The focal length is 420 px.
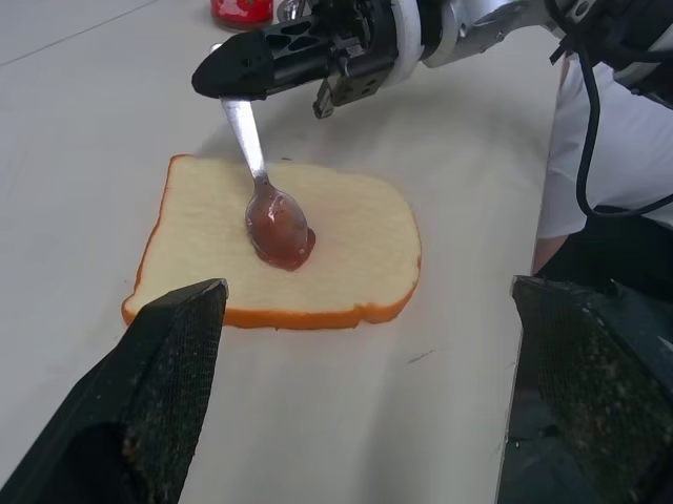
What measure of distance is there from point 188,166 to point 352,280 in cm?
11.5

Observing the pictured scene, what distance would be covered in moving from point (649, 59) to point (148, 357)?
0.29 metres

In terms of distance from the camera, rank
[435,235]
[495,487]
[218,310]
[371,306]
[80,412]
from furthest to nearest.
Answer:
[435,235]
[371,306]
[495,487]
[218,310]
[80,412]

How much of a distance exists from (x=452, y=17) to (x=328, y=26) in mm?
68

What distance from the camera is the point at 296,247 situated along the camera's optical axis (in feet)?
0.65

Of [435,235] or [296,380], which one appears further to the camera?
[435,235]

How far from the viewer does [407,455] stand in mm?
160

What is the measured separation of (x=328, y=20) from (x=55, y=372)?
0.20 m

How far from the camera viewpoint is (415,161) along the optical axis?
11.17 inches

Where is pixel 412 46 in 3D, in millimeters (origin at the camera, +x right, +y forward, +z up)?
(38, 208, 106)

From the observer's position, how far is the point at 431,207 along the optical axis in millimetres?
254

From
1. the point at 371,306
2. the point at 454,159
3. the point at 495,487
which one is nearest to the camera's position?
the point at 495,487

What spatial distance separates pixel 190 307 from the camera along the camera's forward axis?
3.10 inches

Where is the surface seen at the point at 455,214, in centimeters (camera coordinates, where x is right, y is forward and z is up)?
(7.3, 25.3, 2.5)

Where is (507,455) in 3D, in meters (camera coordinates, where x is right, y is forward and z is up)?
(0.069, 0.167, -0.082)

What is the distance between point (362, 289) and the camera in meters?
0.20

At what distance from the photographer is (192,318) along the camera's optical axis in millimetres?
79

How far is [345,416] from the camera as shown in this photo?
0.17 meters

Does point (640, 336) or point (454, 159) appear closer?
point (640, 336)

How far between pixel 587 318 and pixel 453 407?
4.57 inches

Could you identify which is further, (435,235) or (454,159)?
(454,159)

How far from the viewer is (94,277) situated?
0.635 ft
